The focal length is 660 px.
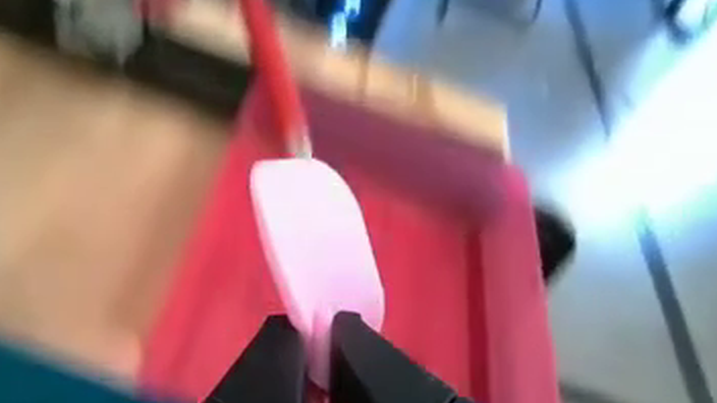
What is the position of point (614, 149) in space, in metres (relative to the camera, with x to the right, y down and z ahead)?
(0.992, -0.199, 2.804)

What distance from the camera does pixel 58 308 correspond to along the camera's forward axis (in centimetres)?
31.8

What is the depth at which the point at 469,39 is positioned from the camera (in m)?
3.107

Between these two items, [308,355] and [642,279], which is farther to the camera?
[642,279]

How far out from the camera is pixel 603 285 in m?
2.069

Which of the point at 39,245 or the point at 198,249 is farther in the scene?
the point at 198,249

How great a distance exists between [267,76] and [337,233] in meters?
0.308

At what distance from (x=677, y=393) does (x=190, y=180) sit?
69.20 inches

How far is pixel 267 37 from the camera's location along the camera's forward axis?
1.367ft

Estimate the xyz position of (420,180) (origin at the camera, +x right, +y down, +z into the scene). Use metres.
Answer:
(0.041, -0.014, 0.475)

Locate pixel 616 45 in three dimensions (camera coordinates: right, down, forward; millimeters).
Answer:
(1306, -797, 3691)

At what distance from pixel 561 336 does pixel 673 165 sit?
4.517 feet

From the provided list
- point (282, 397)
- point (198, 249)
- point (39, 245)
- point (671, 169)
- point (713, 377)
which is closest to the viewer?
point (282, 397)

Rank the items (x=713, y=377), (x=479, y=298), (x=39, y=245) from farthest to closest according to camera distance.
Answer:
(x=713, y=377) > (x=479, y=298) > (x=39, y=245)

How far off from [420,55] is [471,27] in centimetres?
54.5

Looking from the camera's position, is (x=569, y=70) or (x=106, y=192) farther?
(x=569, y=70)

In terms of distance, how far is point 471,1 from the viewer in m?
3.434

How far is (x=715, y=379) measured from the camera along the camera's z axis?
1.937 m

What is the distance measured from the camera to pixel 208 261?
381 millimetres

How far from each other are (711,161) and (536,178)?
3.530ft

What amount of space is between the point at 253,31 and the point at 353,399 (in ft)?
1.204

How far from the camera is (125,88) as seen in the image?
0.472 metres

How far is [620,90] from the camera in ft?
10.679
